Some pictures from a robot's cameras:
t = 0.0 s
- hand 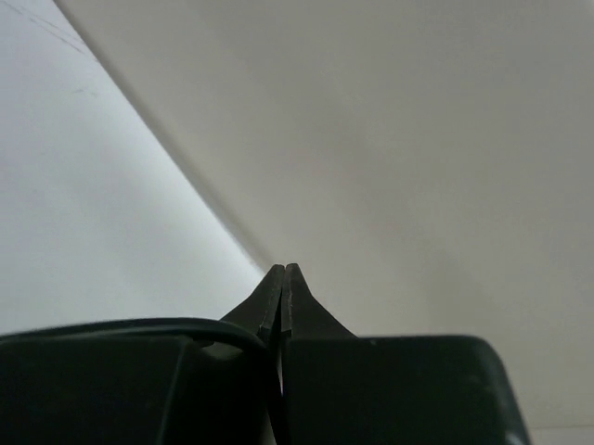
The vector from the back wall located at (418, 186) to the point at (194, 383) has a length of 46 cm.
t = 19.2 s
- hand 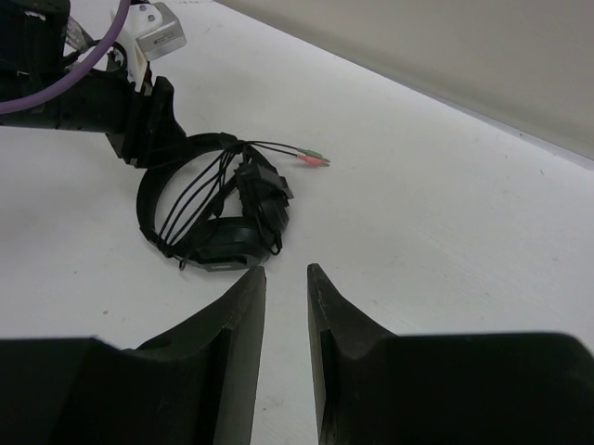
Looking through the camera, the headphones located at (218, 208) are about 43 cm away.
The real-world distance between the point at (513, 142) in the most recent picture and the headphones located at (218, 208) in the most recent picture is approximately 39 cm.
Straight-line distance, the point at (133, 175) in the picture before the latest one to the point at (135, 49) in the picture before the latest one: 20 cm.
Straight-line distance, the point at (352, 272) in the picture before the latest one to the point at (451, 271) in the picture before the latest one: 15 cm.
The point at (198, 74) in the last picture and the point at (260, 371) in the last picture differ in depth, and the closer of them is the point at (260, 371) in the last picture.
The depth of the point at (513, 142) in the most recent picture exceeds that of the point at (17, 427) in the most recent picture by 45 cm.
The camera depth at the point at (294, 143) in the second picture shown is 51 cm.
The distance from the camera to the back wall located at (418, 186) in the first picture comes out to 46 cm.
